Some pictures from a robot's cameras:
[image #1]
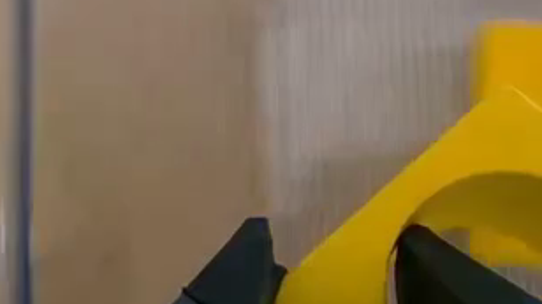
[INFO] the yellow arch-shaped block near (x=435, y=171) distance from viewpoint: 9.5 cm.
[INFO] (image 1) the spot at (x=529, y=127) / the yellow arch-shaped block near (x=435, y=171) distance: 1.9 cm.
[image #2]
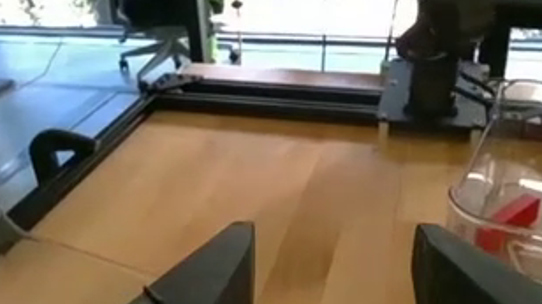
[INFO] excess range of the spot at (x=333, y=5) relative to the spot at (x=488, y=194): 270.4 cm.
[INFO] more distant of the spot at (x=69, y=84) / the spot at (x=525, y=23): The spot at (x=69, y=84).
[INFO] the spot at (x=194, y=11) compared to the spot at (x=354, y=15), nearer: The spot at (x=194, y=11).
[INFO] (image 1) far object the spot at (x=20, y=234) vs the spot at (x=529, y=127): The spot at (x=20, y=234).
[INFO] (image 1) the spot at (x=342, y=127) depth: 16.8 cm.
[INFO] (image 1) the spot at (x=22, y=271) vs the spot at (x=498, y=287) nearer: The spot at (x=498, y=287).
